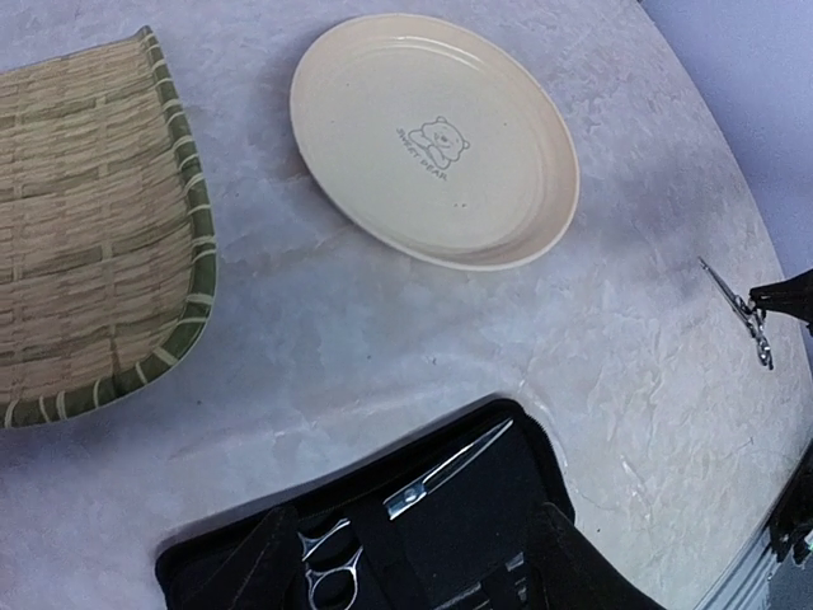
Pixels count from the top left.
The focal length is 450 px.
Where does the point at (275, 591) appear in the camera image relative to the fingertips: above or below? below
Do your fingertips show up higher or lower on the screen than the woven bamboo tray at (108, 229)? lower
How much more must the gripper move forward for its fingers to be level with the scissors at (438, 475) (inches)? roughly 3.8 in
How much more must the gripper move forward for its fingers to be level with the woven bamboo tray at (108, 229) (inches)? roughly 5.0 in
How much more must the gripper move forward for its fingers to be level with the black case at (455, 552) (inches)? roughly 2.8 in
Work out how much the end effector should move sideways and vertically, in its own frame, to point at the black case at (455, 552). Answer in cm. right: 2.4 cm and down: 12.3 cm
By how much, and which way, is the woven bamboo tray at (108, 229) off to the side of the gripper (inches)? left: 6.0 in
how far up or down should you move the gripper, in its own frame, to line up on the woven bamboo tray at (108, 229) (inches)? up: 1.5 in
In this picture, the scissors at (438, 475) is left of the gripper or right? right
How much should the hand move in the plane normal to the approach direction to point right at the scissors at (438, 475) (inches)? right: 0.6 in and down: 3.4 in
